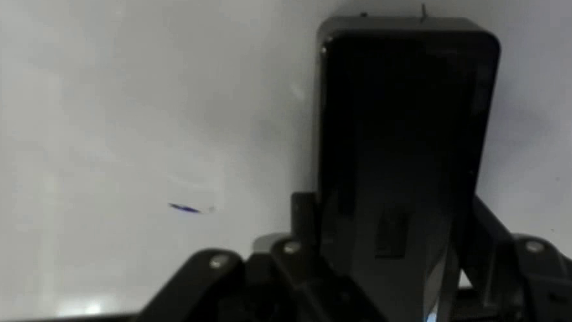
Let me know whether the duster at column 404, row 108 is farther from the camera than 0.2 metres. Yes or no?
No
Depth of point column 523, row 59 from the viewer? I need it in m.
0.170
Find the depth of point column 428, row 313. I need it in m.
0.162
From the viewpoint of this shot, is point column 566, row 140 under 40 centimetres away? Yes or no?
Yes
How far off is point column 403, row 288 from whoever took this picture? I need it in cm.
15.8
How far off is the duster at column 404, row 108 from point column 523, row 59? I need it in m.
0.067
